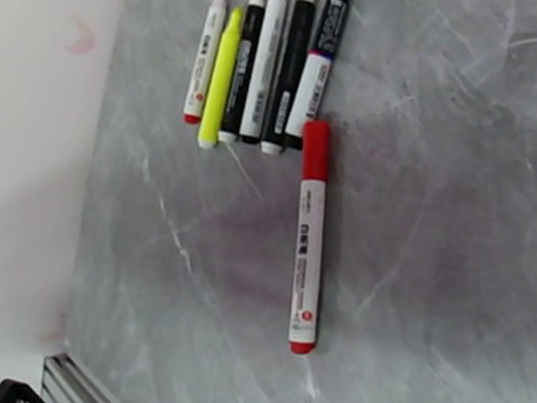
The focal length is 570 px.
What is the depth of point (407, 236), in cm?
29.4
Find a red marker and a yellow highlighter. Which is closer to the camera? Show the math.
Red marker: pixel (315, 133), depth ≈ 34.8 cm
Yellow highlighter: pixel (230, 40), depth ≈ 45.2 cm
Compare the depths: 34.8 < 45.2
Closer: red marker
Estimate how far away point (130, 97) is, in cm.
64.0
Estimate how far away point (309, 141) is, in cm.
34.9
